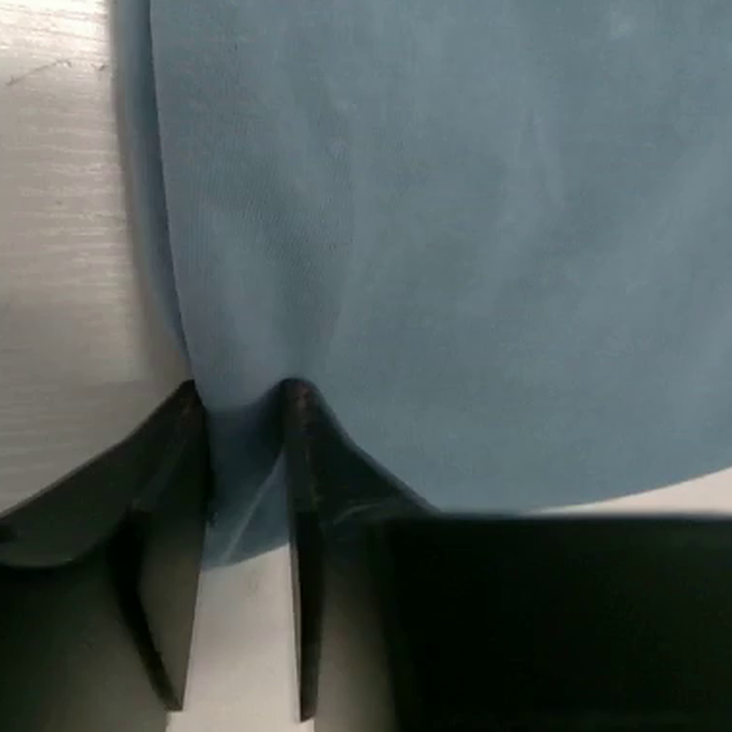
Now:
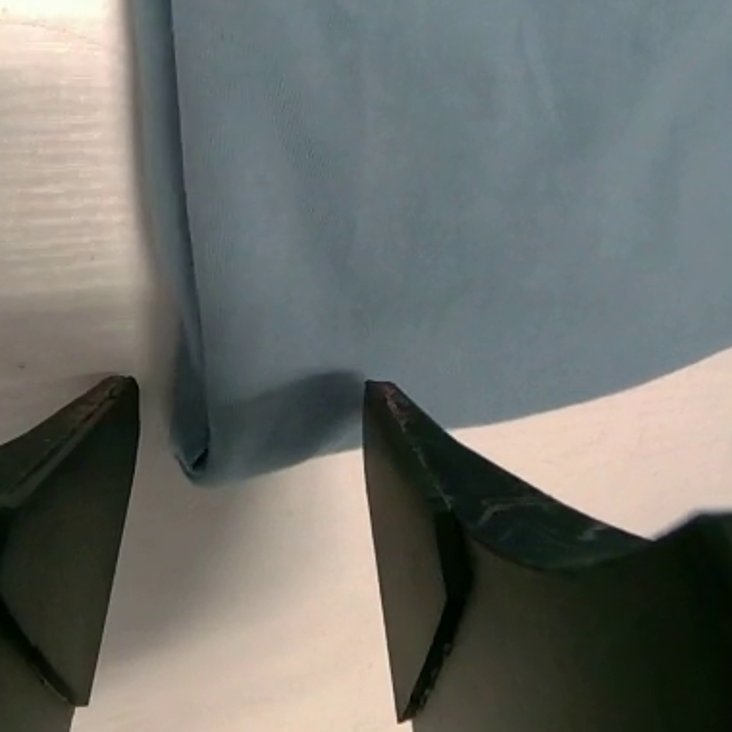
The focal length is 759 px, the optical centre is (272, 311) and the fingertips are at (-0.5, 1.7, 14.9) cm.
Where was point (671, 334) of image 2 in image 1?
[711, 431]
